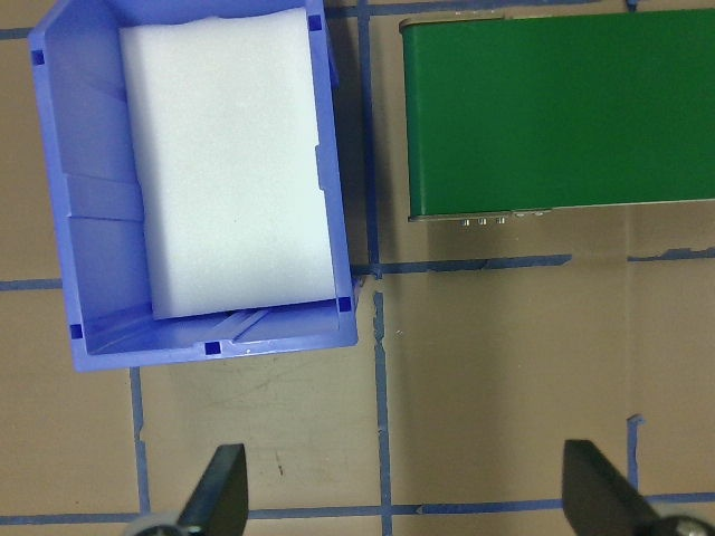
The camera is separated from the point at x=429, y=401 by 50 cm.
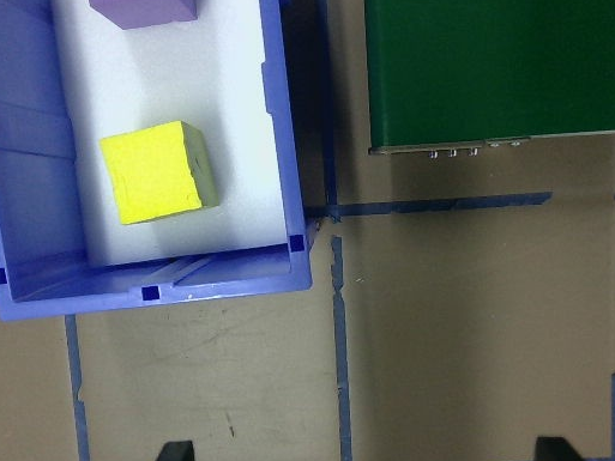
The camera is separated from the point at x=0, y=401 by 51 cm.
